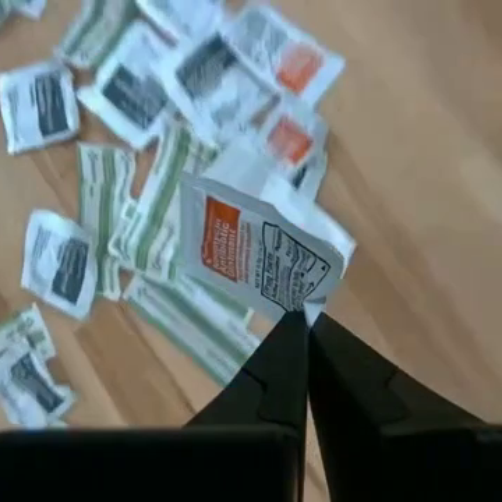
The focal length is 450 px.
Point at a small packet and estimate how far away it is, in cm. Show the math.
Location: (38, 98)
Edge pixels: (31, 65), (45, 145)
Size in the image = √((45 - 31)² + (145 - 65)²) = 81 px
Physical size ≈ 4.8 cm
Distance from the camera = focal length × physical size / size in the image = 450 × 4.8 / 81 = 26.7 cm
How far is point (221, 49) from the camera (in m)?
0.228
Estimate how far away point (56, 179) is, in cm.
26.1
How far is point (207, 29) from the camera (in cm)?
23.0
